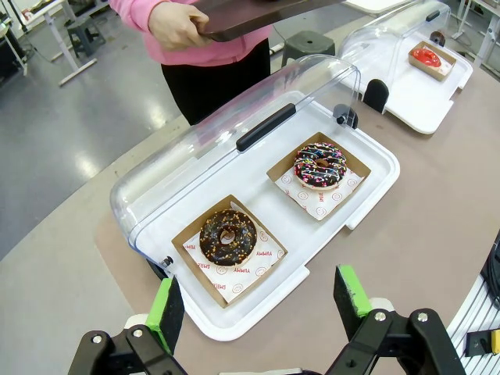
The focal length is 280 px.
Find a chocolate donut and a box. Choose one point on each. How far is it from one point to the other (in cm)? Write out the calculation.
Chocolate donut: at (230, 254), depth ≈ 42.6 cm
Box: at (191, 230), depth ≈ 46.2 cm
Difference in the image plane ≈ 7.4 cm
Depth difference = 46.2 − 42.6 = 3.6 cm
Distance = √(difference in the image plane² + depth difference²) = √(7.4² + 3.6²) = 8.2 cm
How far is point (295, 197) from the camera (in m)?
0.48
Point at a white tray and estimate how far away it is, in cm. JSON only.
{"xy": [240, 176], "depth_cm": 52.6}
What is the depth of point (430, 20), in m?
0.47
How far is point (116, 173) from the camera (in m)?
1.71
